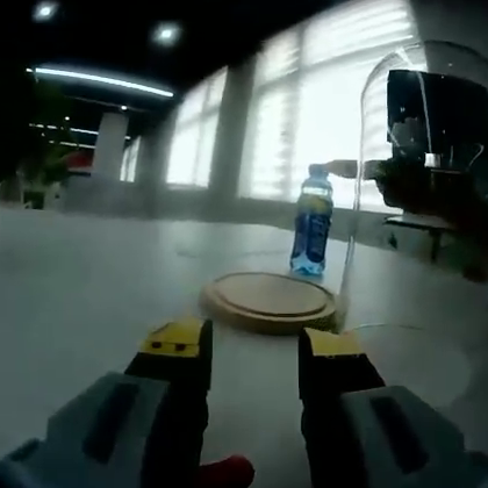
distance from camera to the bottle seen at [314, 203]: 0.455 m
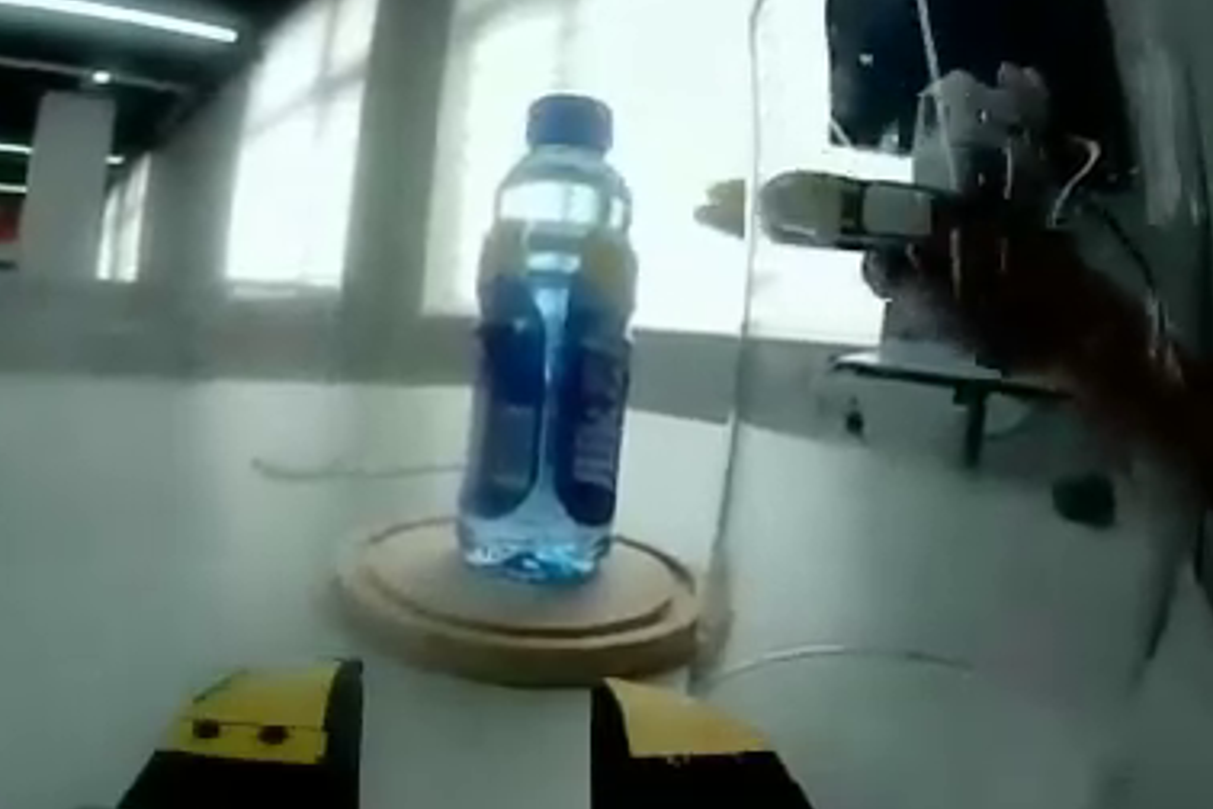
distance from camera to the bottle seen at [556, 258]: 0.266 m
